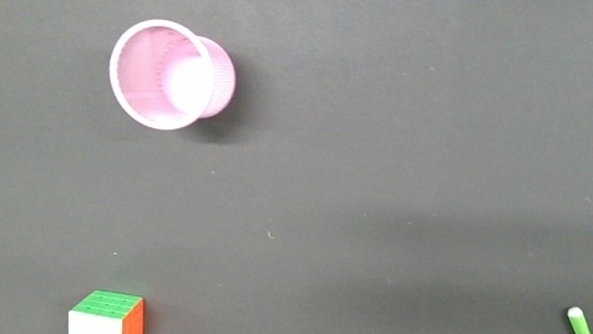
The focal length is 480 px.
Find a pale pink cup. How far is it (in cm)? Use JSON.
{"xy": [173, 72], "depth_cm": 48.8}
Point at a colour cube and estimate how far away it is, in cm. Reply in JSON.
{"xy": [106, 327], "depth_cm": 53.0}
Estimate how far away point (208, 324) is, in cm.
58.6
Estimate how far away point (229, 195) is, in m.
0.537
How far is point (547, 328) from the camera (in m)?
0.555
